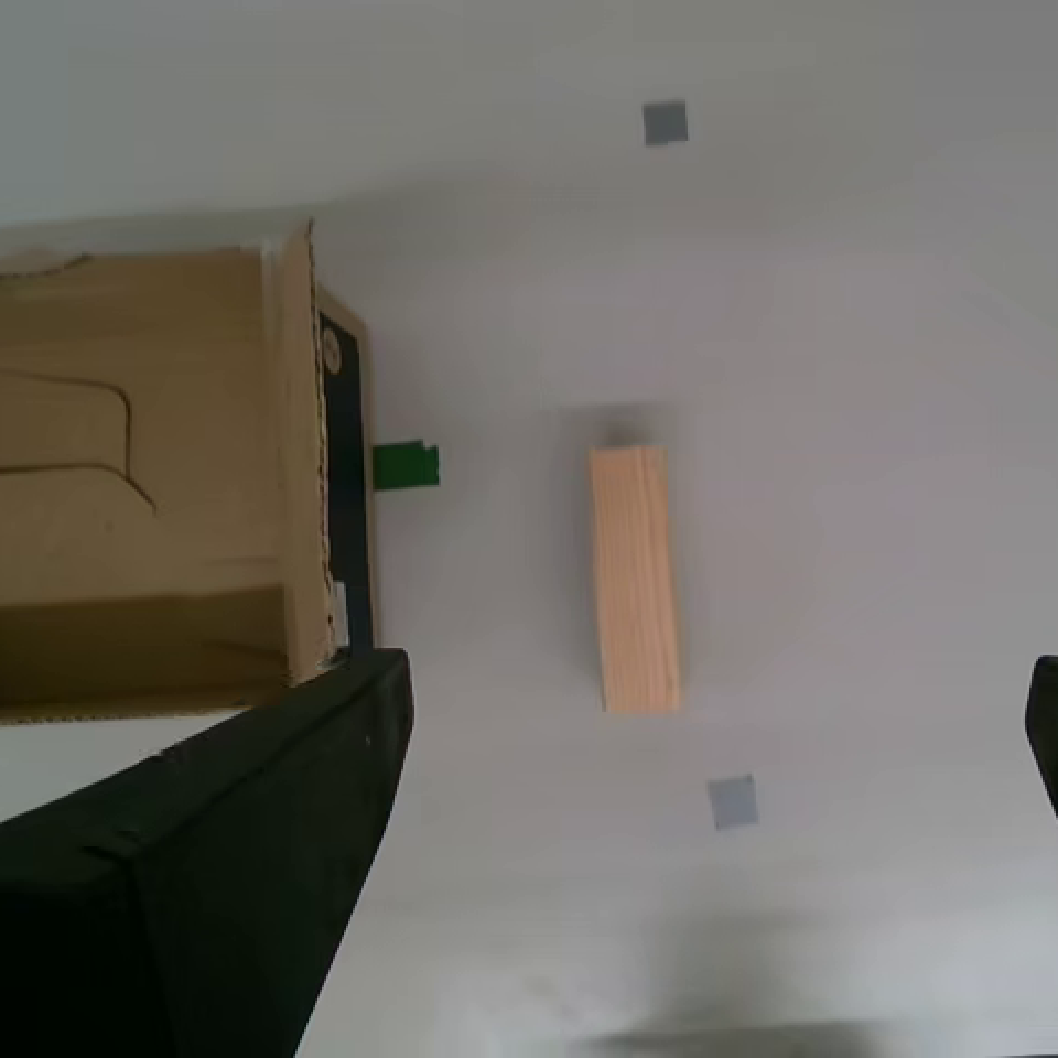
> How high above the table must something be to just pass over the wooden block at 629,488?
6.3cm
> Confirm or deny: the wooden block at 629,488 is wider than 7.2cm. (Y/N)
N
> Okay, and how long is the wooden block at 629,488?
12.3cm
